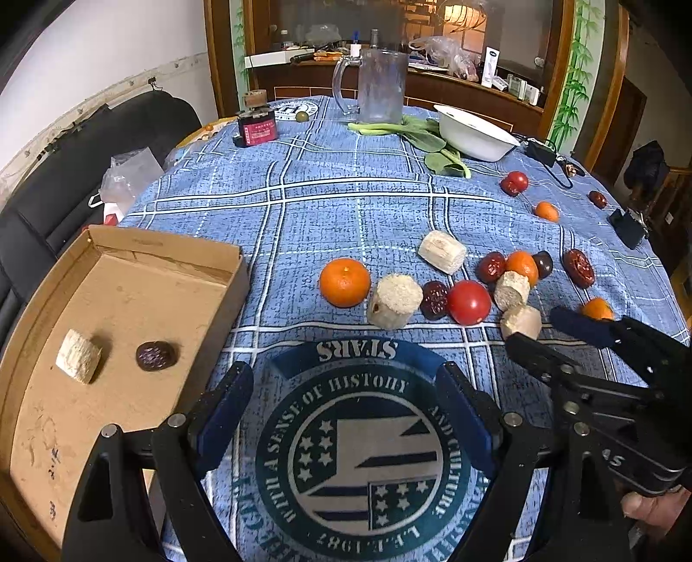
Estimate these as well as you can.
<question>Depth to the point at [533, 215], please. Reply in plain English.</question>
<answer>The point at [533, 215] is at a depth of 0.220 meters.</answer>
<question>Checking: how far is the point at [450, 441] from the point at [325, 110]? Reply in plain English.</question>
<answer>A string stretched from the point at [450, 441] to the point at [325, 110] would measure 0.565 meters.</answer>
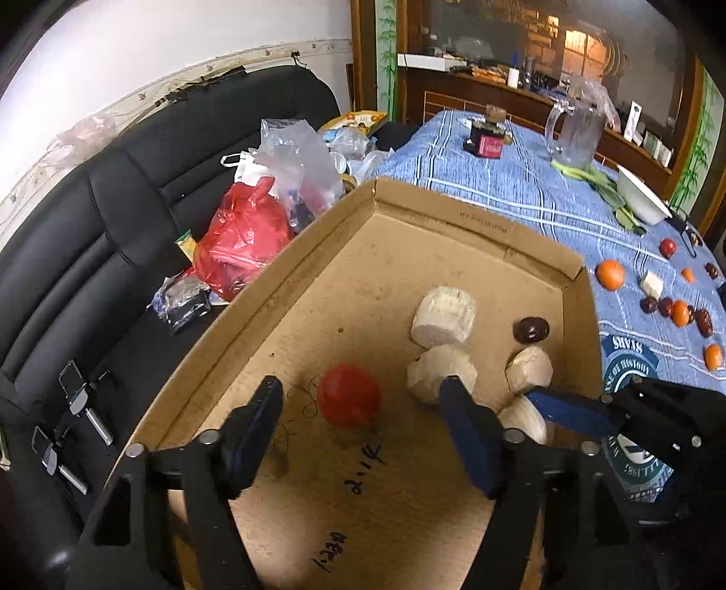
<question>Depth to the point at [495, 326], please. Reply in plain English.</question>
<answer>The point at [495, 326] is at a depth of 0.178 meters.</answer>
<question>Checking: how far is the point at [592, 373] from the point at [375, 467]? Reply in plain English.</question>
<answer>A string stretched from the point at [592, 373] to the point at [375, 467] would measure 0.142 meters.</answer>
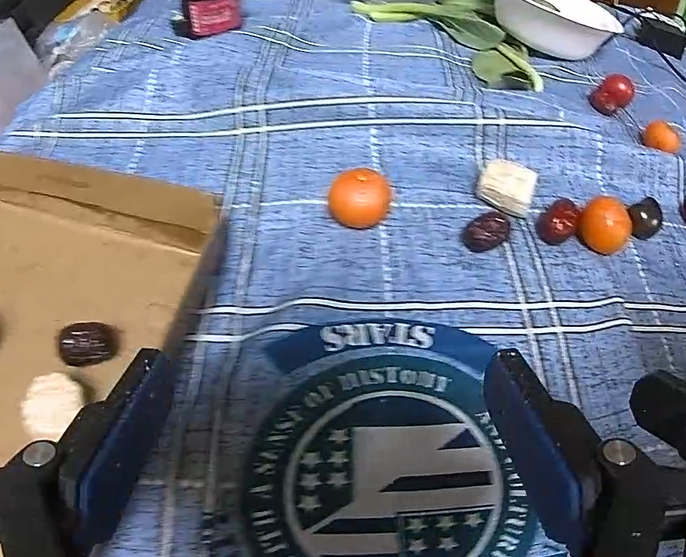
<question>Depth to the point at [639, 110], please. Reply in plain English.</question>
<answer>The point at [639, 110] is at a depth of 0.357 meters.</answer>
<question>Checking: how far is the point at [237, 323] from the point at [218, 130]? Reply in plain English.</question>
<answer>A string stretched from the point at [237, 323] to the point at [218, 130] would measure 0.152 meters.</answer>
